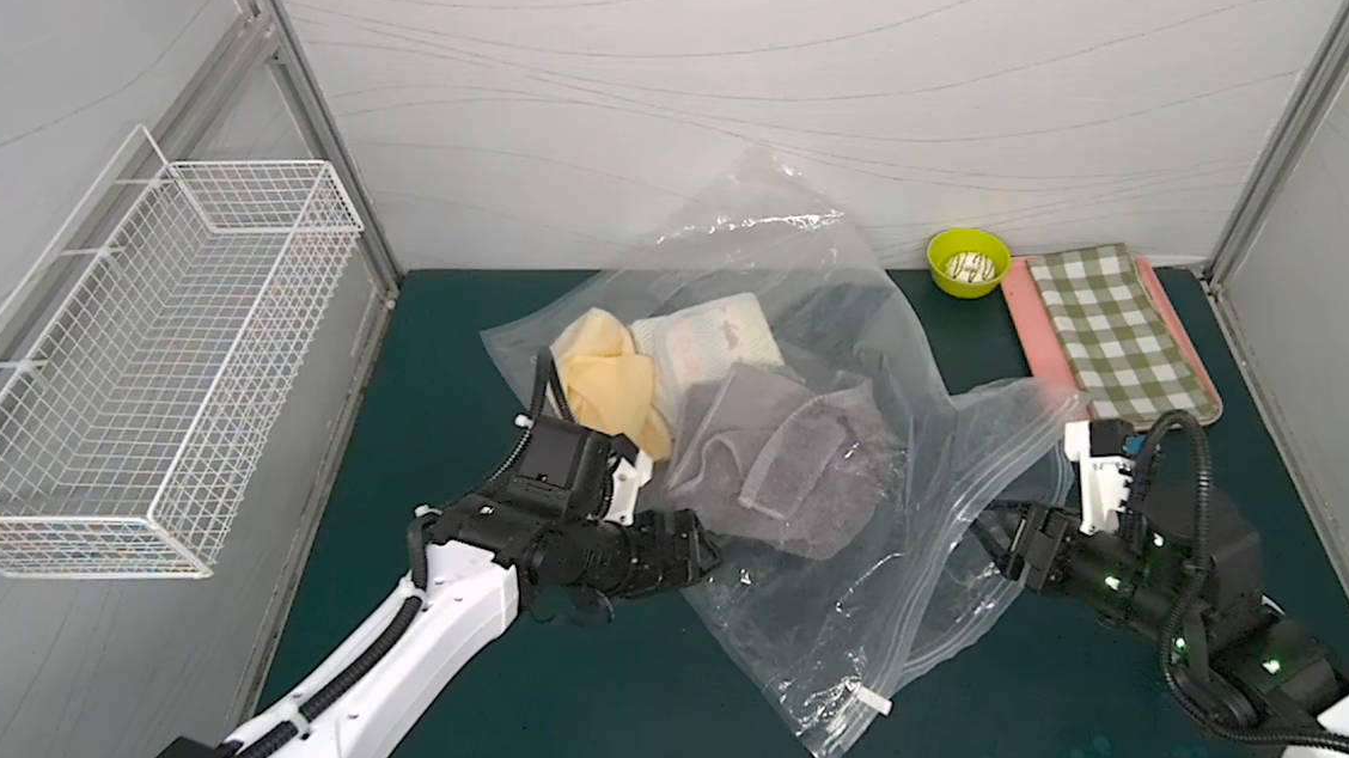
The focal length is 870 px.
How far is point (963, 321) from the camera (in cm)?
120.5
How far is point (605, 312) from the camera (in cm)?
115.1
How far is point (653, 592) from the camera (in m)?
0.74
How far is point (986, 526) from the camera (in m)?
0.73
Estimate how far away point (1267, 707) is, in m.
0.54
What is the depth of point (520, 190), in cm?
114.9
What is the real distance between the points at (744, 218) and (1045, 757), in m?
0.74
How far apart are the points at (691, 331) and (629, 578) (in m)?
0.44
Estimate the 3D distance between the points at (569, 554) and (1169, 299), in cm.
91.4
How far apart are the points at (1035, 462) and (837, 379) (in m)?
0.37
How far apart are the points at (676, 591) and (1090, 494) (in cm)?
34.5
